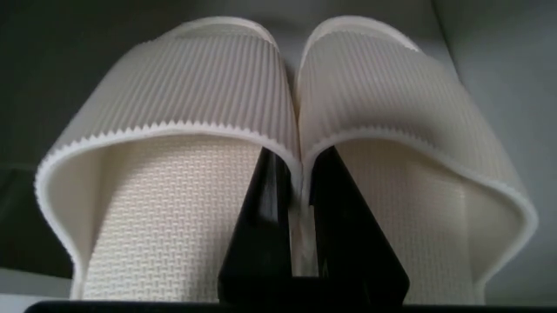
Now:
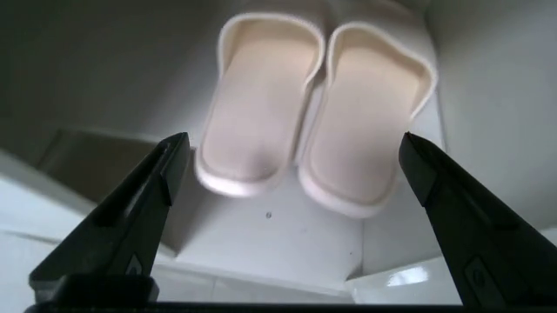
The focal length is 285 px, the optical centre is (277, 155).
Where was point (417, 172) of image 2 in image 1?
on the gripper
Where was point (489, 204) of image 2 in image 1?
on the gripper
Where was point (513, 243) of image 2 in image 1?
on the gripper
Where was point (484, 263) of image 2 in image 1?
on the gripper
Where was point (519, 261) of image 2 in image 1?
on the gripper
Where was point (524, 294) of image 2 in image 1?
on the gripper
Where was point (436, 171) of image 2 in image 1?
on the gripper
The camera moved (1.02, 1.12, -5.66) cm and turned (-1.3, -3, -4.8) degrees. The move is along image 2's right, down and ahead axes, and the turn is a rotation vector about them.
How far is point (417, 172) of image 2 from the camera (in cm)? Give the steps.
Same point in image 1: it moves with the camera, so can't triangulate
Estimated depth ≈ 11.1 cm
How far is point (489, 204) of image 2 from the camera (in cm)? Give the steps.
Same point in image 1: it moves with the camera, so can't triangulate
Estimated depth ≈ 8.1 cm
